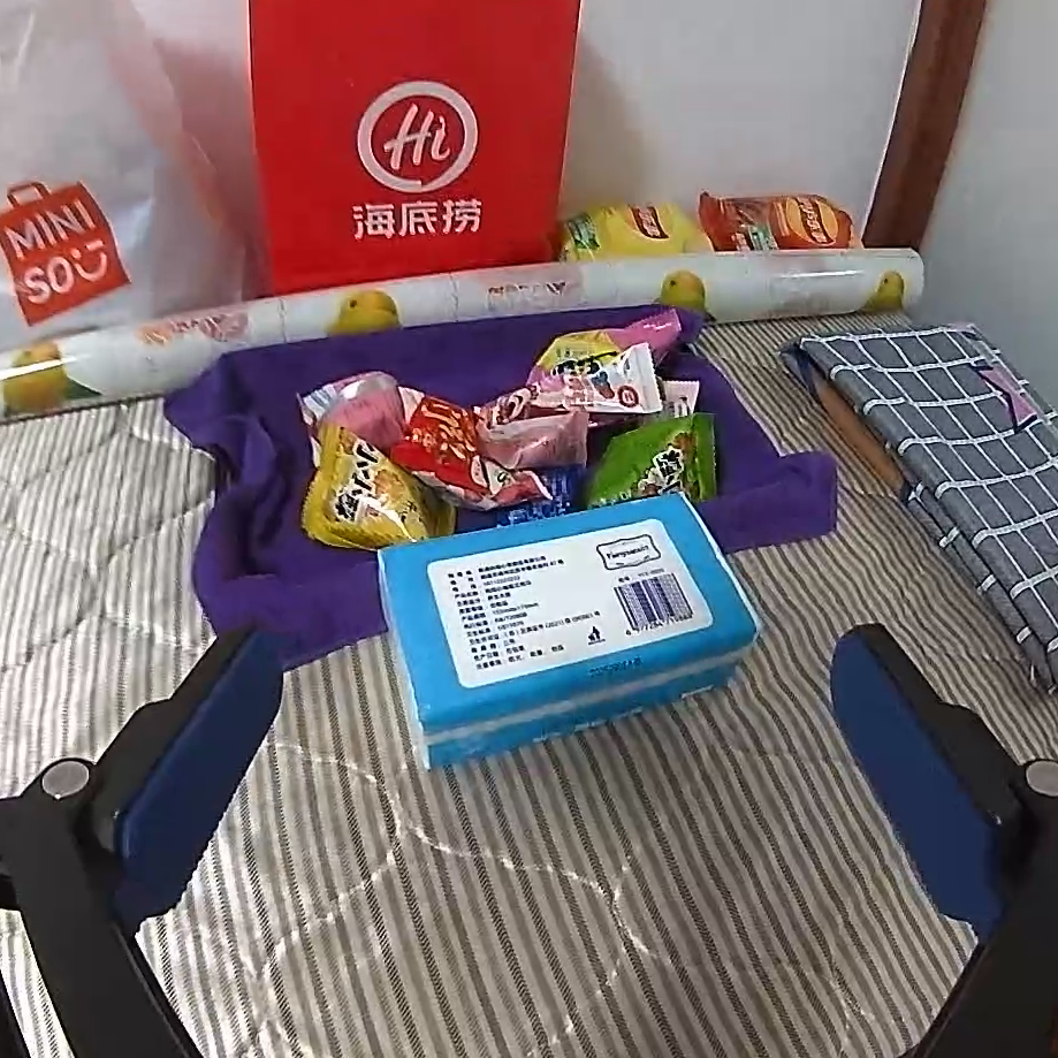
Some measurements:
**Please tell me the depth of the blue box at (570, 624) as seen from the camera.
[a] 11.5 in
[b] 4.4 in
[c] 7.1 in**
a

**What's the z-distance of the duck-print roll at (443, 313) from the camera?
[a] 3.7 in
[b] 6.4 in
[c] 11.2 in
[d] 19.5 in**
d

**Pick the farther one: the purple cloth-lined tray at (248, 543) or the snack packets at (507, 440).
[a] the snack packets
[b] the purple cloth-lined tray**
a

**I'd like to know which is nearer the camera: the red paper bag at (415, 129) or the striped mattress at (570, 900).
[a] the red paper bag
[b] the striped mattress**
b

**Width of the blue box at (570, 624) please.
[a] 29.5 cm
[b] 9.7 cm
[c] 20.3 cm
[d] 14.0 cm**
b

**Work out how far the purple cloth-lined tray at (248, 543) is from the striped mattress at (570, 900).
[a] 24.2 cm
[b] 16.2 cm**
a

